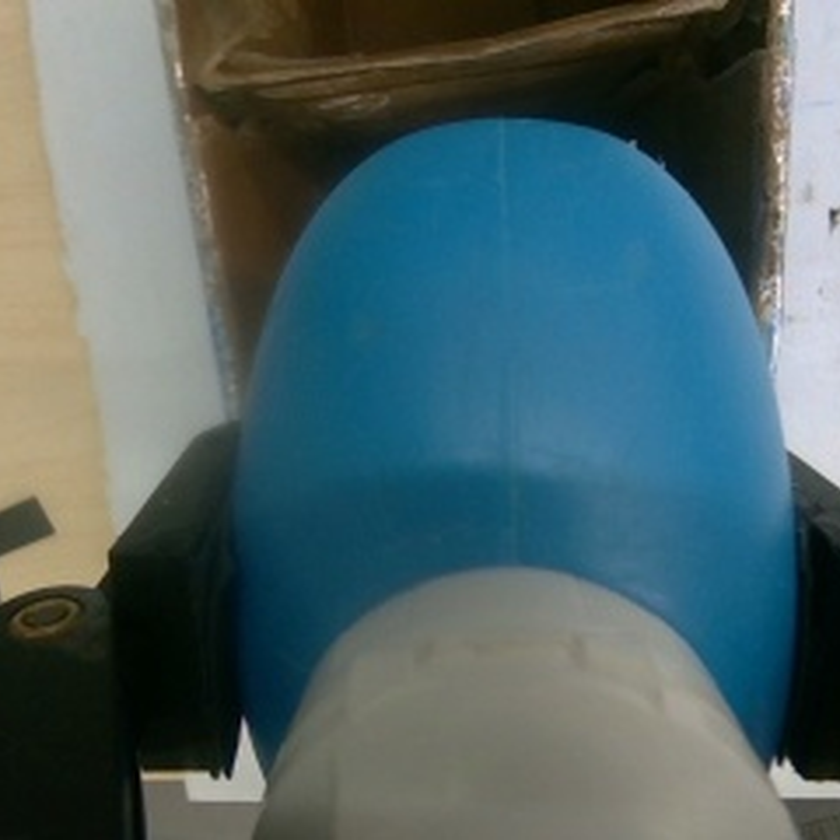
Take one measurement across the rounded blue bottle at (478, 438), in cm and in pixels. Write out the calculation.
Real span ≈ 5.7 cm
Edges: (241, 442), (777, 435)
Apparent span = √((777 - 241)² + (442 - 435)²) = 536 px
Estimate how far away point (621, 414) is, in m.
0.072
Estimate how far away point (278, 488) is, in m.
0.078
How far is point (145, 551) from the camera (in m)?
0.072
